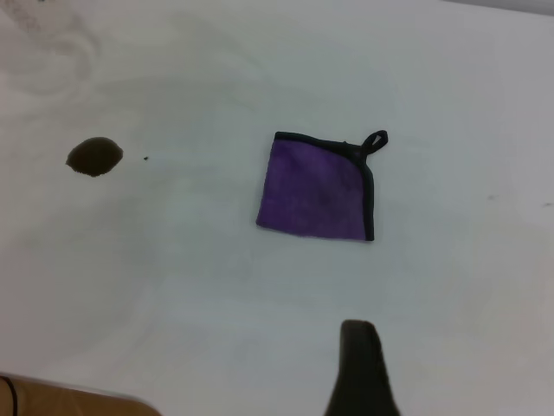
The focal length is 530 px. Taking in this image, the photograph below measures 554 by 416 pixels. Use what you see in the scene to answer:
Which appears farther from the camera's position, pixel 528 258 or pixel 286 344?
pixel 528 258

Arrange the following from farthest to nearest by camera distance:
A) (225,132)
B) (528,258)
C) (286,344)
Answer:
(225,132)
(528,258)
(286,344)

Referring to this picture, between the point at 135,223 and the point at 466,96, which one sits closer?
the point at 135,223

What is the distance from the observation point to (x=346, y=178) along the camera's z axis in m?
0.556

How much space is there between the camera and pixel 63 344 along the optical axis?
0.471 metres

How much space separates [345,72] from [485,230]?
0.824 ft

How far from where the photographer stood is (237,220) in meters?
0.537

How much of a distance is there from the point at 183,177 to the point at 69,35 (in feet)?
0.857

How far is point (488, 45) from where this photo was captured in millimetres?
671

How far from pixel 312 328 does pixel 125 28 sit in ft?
1.474

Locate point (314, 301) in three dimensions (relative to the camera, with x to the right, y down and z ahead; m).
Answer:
(0.040, 0.083, 0.495)

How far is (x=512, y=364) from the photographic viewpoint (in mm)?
469

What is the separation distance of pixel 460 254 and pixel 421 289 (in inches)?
2.22

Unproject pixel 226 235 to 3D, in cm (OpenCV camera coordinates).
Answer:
(-4.6, 2.3, 52.8)

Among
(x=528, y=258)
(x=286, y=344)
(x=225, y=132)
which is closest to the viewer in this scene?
(x=286, y=344)

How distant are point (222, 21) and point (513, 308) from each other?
1.581 ft

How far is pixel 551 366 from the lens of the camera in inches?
18.43

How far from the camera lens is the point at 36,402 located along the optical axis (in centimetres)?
44.7

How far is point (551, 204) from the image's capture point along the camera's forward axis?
55.3 centimetres

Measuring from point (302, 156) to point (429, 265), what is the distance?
6.71 inches

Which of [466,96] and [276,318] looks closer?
[276,318]

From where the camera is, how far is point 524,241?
1.742 feet

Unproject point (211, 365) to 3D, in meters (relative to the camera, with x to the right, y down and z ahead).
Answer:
(-0.053, 0.134, 0.464)
